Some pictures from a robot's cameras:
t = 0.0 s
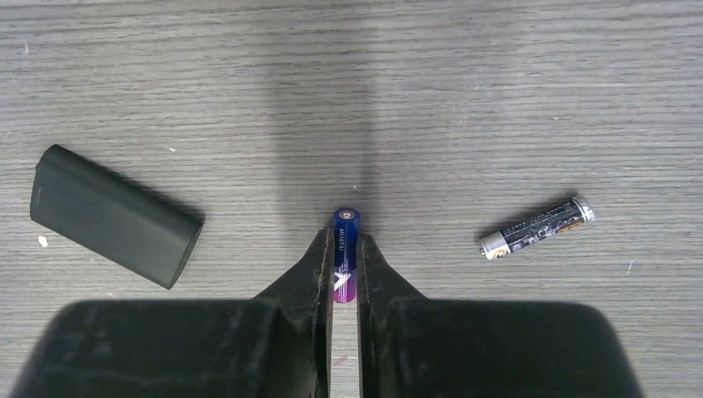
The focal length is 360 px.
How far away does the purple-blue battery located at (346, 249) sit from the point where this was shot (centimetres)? approximately 13.6 cm
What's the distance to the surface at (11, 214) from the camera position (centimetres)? approximately 15.1 cm
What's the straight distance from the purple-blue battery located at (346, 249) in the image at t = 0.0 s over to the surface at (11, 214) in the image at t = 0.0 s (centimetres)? approximately 14.4 cm
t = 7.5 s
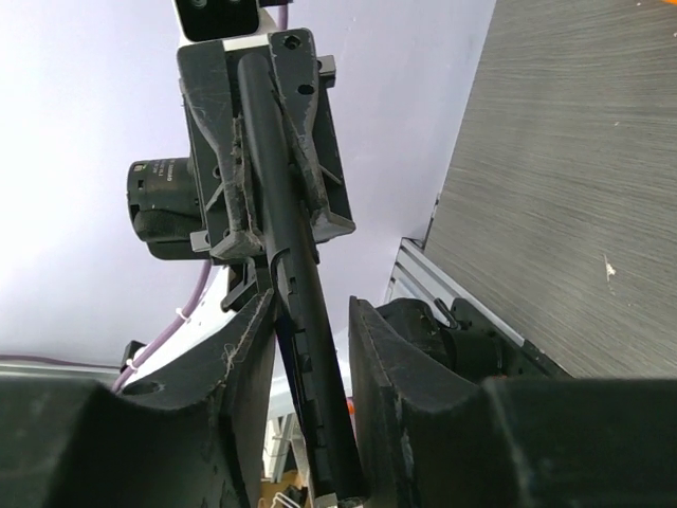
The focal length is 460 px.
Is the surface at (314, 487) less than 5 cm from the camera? no
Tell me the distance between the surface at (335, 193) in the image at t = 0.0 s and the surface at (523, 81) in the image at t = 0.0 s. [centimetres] approximately 7.7 cm
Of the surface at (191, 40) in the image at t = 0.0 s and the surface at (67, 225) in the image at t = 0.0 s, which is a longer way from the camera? the surface at (67, 225) in the image at t = 0.0 s
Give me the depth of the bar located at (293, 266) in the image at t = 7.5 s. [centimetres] approximately 11.8 cm
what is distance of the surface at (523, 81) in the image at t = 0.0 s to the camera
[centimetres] approximately 11.8 cm
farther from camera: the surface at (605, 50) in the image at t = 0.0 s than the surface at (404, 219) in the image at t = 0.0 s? no
